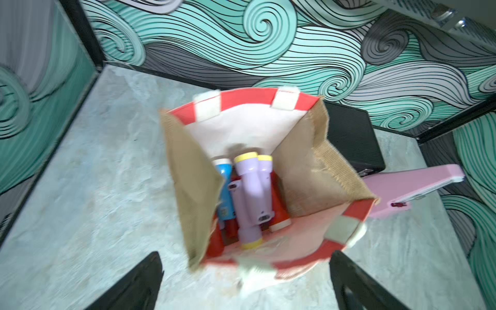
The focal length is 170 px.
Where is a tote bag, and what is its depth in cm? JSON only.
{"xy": [308, 166], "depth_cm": 28.3}
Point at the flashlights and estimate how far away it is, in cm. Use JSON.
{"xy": [249, 193], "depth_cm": 33.1}
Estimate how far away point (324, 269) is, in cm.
40.5
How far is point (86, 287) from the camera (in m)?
0.298
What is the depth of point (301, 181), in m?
0.317
